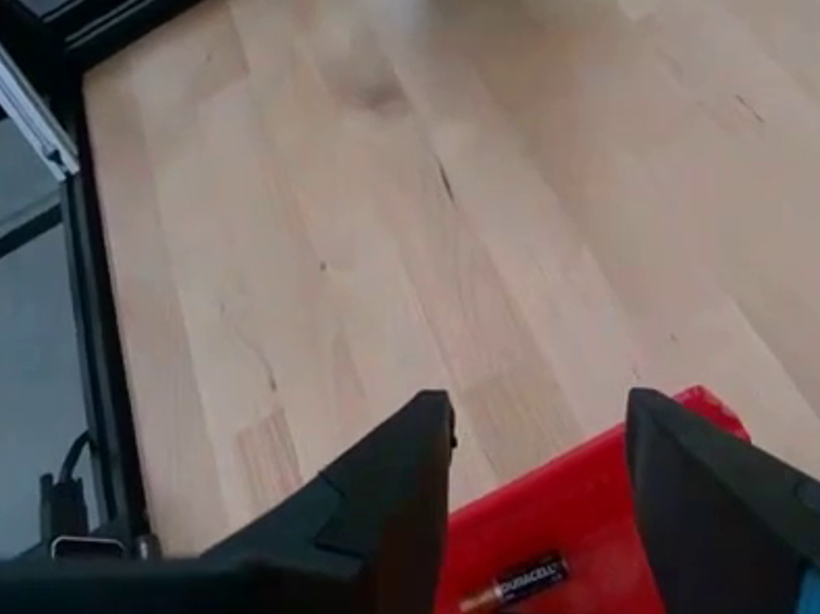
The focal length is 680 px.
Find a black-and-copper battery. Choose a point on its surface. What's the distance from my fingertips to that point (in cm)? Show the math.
Where the fingertips would meet: at (545, 422), depth ~ 10.9 cm
Black-and-copper battery: at (540, 575), depth ~ 28.9 cm
Forward = object depth - fingertip depth = 28.9 - 10.9 = 18.0 cm
Right of the fingertips ~ 1.5 cm
Down from the fingertips ~ 9.6 cm
Straight-line distance = sqrt(forward**2 + right**2 + down**2) = sqrt(18.0**2 + 1.5**2 + 9.6**2) = 20.5 cm
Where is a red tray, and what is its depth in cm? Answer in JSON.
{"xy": [558, 508], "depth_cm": 24.9}
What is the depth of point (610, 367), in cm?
33.1
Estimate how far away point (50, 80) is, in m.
0.544
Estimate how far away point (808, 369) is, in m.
0.304
